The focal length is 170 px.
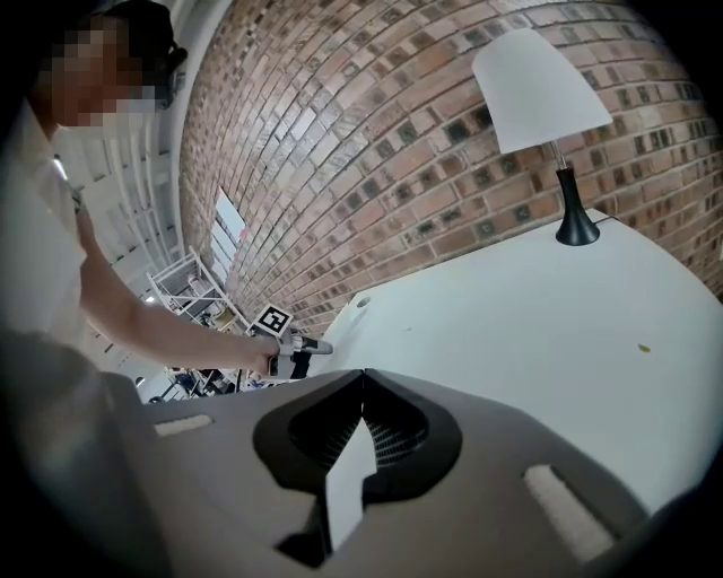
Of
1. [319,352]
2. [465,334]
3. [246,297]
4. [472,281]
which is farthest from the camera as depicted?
[246,297]

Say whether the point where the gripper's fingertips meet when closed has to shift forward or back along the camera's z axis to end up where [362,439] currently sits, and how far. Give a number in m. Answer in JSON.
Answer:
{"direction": "forward", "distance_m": 0.078}

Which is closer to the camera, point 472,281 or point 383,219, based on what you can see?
point 472,281

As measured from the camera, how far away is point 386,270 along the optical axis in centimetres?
58.2

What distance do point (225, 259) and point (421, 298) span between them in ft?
5.01

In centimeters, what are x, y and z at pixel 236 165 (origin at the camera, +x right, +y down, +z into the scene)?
(-59.4, -57.3, 58.4)

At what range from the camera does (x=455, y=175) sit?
1.097ft

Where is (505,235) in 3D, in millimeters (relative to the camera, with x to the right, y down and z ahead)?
(363, -134, 353)

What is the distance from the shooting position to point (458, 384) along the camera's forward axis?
18.1cm

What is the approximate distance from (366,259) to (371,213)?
0.528 feet

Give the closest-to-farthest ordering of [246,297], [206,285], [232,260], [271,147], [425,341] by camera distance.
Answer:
[425,341] < [271,147] < [232,260] < [246,297] < [206,285]

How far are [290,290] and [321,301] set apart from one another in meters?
0.23

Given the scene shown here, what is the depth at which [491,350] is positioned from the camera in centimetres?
18.6

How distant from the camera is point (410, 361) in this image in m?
0.26

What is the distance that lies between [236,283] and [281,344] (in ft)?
4.69

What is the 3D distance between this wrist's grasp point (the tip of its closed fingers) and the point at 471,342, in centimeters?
19.9

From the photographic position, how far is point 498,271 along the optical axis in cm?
29.3

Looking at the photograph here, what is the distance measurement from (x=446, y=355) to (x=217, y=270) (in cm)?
204.6

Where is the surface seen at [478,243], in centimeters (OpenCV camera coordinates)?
(30.7, -11.9, 39.9)

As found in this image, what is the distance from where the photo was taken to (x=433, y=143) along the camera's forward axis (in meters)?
0.31

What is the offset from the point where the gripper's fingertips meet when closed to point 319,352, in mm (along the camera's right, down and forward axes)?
(-101, 104, 282)

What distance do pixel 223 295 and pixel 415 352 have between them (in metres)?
2.19

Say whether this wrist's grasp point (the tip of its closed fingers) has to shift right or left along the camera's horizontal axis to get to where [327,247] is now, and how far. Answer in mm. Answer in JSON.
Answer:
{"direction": "left", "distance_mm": 135}

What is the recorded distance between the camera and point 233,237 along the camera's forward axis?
928mm

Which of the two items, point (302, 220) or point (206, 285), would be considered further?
point (206, 285)

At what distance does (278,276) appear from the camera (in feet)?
3.02

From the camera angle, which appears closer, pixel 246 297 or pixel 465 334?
pixel 465 334
